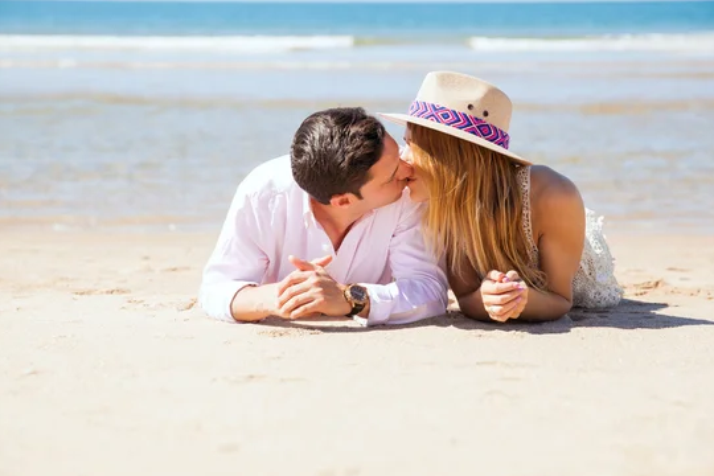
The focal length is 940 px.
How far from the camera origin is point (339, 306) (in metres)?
3.94

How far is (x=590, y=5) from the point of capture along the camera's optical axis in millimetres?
75790

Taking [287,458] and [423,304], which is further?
[423,304]

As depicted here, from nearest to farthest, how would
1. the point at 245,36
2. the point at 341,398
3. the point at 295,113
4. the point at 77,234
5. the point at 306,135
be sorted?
the point at 341,398, the point at 306,135, the point at 77,234, the point at 295,113, the point at 245,36

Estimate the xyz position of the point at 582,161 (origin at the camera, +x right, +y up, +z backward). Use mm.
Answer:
(2304, 777, -9552)

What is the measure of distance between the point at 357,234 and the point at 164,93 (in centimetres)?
1211

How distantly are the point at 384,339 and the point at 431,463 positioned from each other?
130 cm

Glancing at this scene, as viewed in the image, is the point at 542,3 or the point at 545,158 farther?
the point at 542,3

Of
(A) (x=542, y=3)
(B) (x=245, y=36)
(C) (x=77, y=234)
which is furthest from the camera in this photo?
(A) (x=542, y=3)

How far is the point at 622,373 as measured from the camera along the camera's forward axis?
3422mm

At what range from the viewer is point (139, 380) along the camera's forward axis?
3.34m

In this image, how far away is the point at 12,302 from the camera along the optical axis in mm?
5030

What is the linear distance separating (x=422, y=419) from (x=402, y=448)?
23cm

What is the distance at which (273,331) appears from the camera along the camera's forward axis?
159 inches

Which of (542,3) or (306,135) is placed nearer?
(306,135)

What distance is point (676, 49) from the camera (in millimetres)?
26888

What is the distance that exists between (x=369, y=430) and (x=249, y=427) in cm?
37

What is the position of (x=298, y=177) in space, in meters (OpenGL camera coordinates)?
(-0.25, 0.25, -3.90)

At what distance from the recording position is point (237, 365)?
11.5 ft

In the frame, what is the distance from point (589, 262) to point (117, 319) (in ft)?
7.65

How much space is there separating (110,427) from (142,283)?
294cm

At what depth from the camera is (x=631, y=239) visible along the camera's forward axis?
6.96 metres

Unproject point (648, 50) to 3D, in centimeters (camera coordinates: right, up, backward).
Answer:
(828, 531, -2652)
